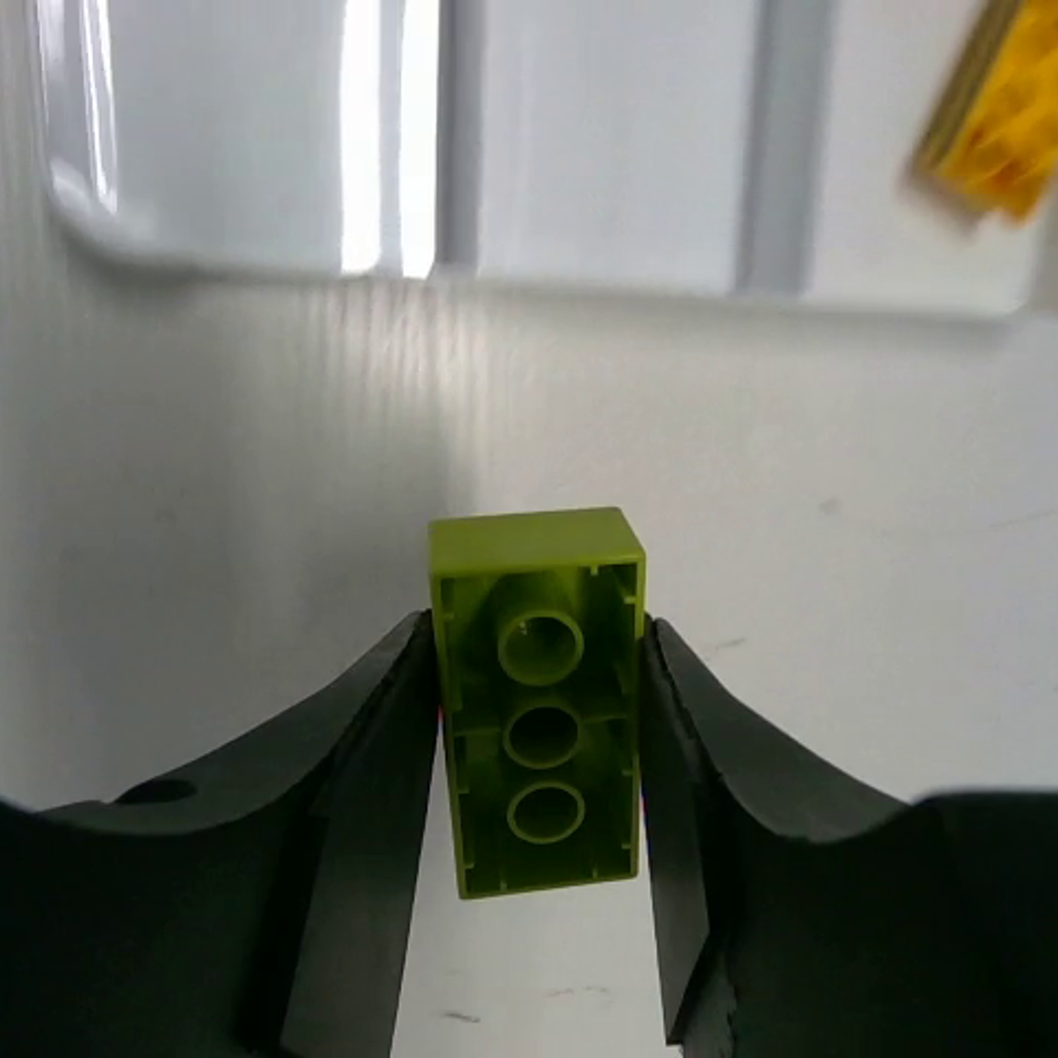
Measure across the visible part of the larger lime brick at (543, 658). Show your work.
Physical span ≈ 6.6 cm
Edges: (533, 515), (561, 884)
Apparent span = √((561 − 533)² + (884 − 515)²) = 370 px
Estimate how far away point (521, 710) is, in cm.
13.2
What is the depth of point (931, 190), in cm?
24.5
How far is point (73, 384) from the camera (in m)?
0.19
